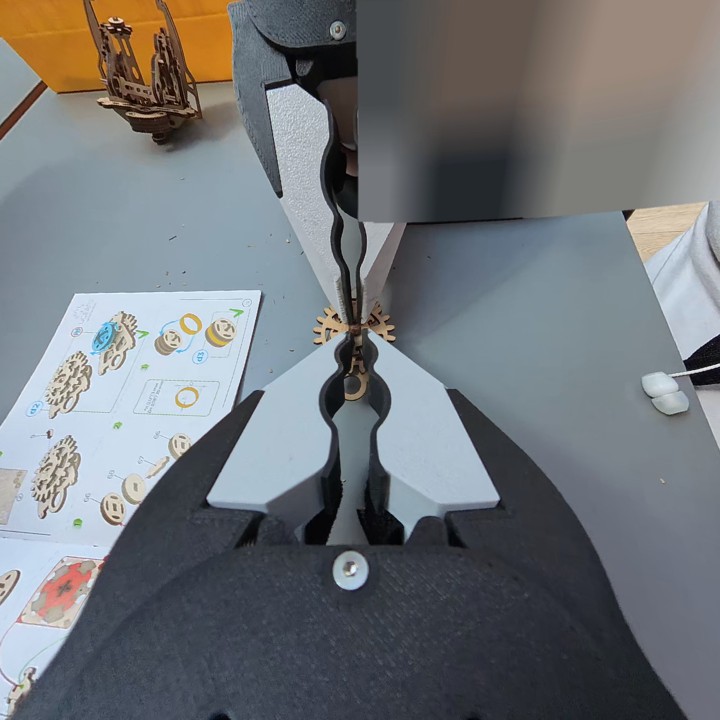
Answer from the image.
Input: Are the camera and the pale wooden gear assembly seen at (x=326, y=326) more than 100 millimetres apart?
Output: yes
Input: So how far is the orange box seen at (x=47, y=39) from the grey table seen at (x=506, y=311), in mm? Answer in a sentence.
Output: A string stretched from the orange box seen at (x=47, y=39) to the grey table seen at (x=506, y=311) would measure 524 millimetres.
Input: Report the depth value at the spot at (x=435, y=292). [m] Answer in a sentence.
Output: The distance between the lens and the spot at (x=435, y=292) is 0.193 metres.
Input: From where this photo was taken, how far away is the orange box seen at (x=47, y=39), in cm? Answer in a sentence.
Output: The orange box seen at (x=47, y=39) lies at roughly 31.0 centimetres from the camera.
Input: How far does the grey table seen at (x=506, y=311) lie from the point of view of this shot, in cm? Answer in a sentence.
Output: The camera sees the grey table seen at (x=506, y=311) at a depth of 18.2 centimetres.
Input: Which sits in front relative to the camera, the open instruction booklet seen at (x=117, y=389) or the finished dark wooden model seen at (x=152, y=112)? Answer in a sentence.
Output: Between the open instruction booklet seen at (x=117, y=389) and the finished dark wooden model seen at (x=152, y=112), the one closer to the camera is the open instruction booklet.
